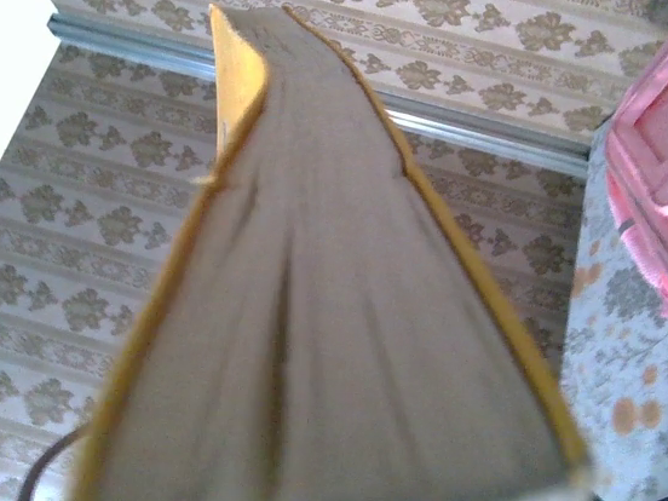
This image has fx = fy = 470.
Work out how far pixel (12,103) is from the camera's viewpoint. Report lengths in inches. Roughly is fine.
32
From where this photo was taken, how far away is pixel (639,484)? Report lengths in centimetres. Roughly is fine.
45
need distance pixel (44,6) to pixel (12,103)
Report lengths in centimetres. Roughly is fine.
18
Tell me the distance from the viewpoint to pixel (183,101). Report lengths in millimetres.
823
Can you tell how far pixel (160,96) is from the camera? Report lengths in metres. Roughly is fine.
0.82
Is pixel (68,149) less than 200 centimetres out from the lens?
yes
